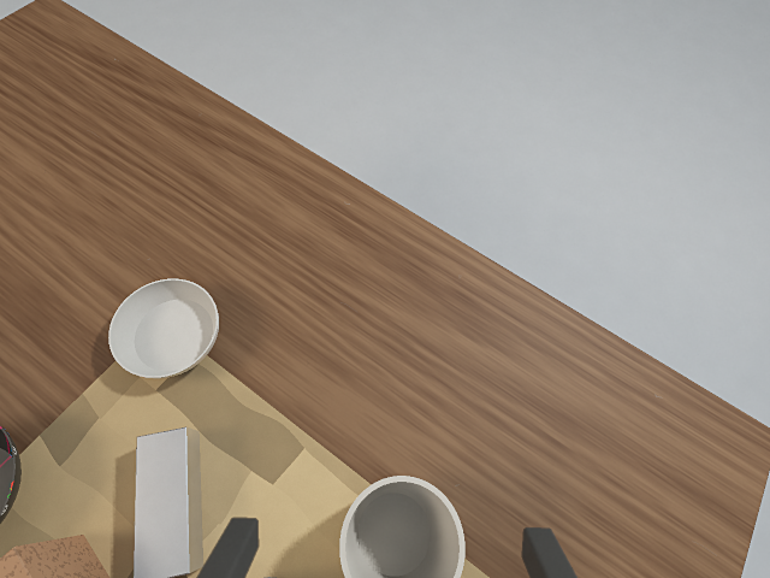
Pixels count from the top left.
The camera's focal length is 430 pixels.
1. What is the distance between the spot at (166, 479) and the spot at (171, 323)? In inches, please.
Roughly 5 inches
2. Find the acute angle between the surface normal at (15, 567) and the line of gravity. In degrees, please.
Roughly 1°
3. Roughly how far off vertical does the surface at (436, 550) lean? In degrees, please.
Roughly 11°
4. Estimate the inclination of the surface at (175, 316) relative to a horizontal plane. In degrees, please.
Roughly 0°
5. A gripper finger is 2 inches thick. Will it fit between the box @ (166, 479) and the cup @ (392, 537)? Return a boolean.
True
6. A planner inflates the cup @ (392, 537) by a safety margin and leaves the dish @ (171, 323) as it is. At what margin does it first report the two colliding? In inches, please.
Roughly 6 inches
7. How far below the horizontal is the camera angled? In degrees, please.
Roughly 65°
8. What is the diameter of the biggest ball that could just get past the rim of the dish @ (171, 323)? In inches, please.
Roughly 3 inches
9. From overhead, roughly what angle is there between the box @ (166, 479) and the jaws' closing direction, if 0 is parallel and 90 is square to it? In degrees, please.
Roughly 77°
